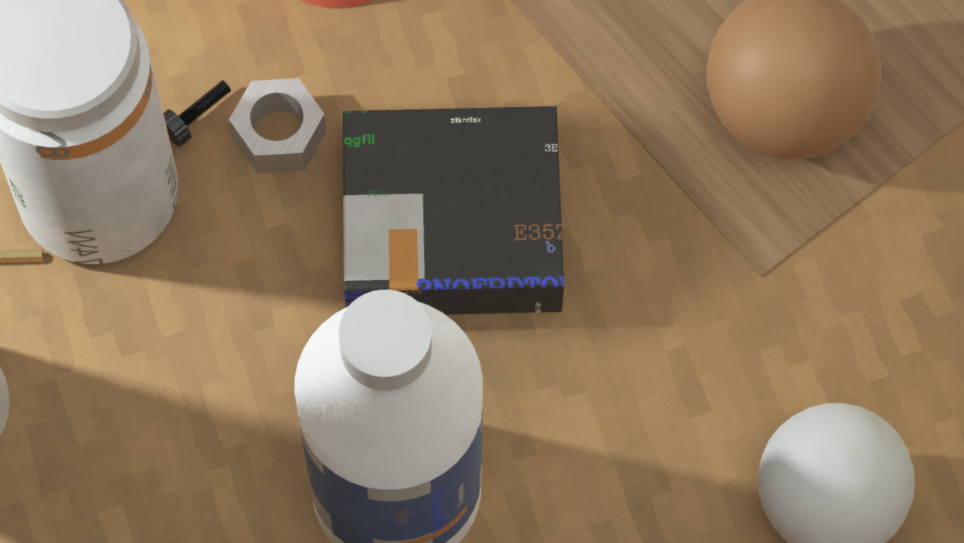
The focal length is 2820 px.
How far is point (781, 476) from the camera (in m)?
1.010
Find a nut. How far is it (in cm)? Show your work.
Location: (270, 102)
Edge pixels: (230, 128), (325, 122)
Span in pixels = √((325 − 230)² + (128 − 122)²) = 95 px
Actual span ≈ 3.7 cm
Distance = focal length × actual span / span in pixels = 2820 × 3.7 / 95 = 109.8 cm
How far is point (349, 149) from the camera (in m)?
1.077
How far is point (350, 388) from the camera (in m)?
0.923
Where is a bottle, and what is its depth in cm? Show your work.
Location: (392, 423)
Edge pixels: (298, 416), (482, 416)
Span in pixels = 482 − 298 = 184 px
Actual span ≈ 6.2 cm
Distance = focal length × actual span / span in pixels = 2820 × 6.2 / 184 = 95.0 cm
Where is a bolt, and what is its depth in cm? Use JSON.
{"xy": [193, 113], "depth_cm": 110.3}
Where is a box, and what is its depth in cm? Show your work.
Location: (454, 207)
Edge pixels: (343, 213), (560, 209)
Span in pixels = √((560 − 343)² + (213 − 209)²) = 217 px
Actual span ≈ 8.2 cm
Distance = focal length × actual span / span in pixels = 2820 × 8.2 / 217 = 106.6 cm
